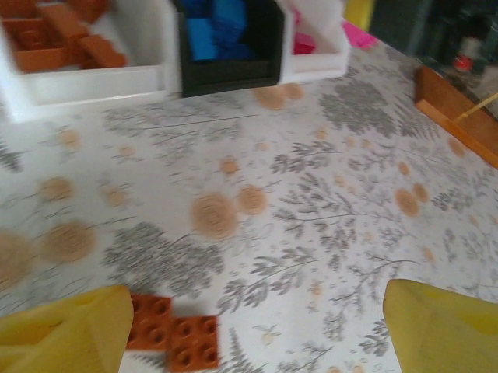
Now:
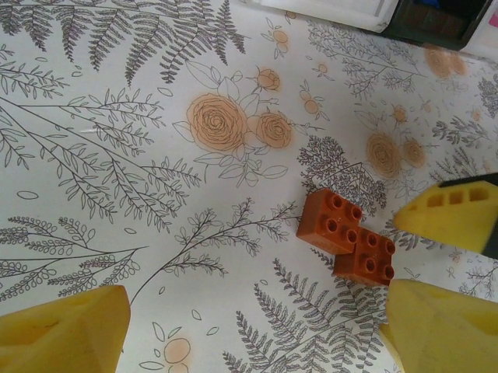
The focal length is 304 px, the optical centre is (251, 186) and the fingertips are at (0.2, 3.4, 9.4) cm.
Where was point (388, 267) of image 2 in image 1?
[211, 350]
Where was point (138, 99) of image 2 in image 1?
out of view
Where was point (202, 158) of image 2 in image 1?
out of view
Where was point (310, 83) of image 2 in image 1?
[112, 173]
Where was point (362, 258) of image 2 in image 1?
[177, 354]
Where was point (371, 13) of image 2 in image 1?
[155, 89]
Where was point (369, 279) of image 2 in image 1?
[191, 370]
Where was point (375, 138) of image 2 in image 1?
[201, 202]
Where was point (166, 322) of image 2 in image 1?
out of view
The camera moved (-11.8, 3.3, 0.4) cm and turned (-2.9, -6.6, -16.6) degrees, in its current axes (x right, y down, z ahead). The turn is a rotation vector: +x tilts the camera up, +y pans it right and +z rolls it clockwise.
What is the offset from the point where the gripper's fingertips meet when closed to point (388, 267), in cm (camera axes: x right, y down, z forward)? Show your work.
Match in image 1: (211, 350)
Lens distortion: small
With the camera's turn undone = (211, 350) rotated by (2.9, 6.6, 16.6) degrees = (205, 316)
Shift in x = 205 - 388 = -183 px
Pixels from centre = 205 - 251 = -46 px
Depth = (focal length * move right - pixels from centre * move ahead) / shift = (304 * (-11.8) - (-46) * 0.4) / (-183) = (-3587.2 - (-18.4)) / (-183) = -3568.8 / (-183) = 19.5 cm
Right of the camera = (x - centre x) * depth / focal length = (388 - 251) * 19.5 / 304 = 8.8 cm
Down from the camera = (y - centre y) * depth / focal length = (267 - 186) * 19.5 / 304 = 5.2 cm
Offset = (right, down, depth) - fingertips = (8.8, 5.2, 19.5) - (0.2, 3.4, 9.4) = (8.6, 1.8, 10.1) cm
Between the fingers? no
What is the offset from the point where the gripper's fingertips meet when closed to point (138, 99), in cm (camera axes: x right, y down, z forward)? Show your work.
Match in image 1: out of view, so can't triangulate
Estimated depth ≈ 17.2 cm
Right of the camera = (x - centre x) * depth / focal length = (138 - 251) * 17.2 / 304 = -6.4 cm
Down from the camera = (y - centre y) * depth / focal length = (99 - 186) * 17.2 / 304 = -4.9 cm
Offset = (right, down, depth) - fingertips = (-6.4, -4.9, 17.2) - (0.2, 3.4, 9.4) = (-6.6, -8.3, 7.8) cm
Between the fingers? no
